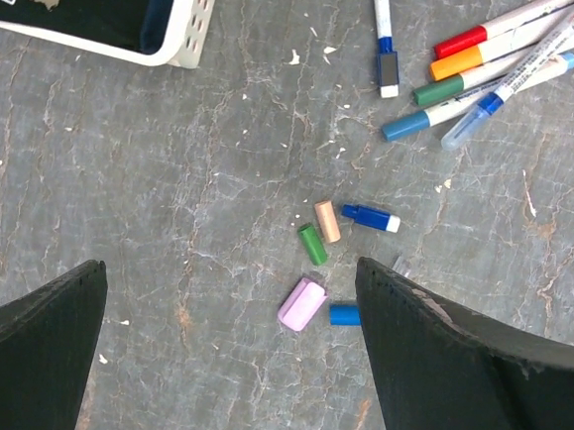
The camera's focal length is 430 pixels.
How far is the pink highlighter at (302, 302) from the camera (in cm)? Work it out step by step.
Real span ≈ 4.2 cm
Edges: (286, 326), (316, 284)
Span in pixels = √((316 - 286)² + (326 - 284)²) = 52 px
Distance from the camera = focal length · real span / span in pixels = 430 · 4.2 / 52 = 34.7 cm
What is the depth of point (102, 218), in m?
0.37
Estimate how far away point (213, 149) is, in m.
0.34
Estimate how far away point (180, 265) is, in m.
0.36
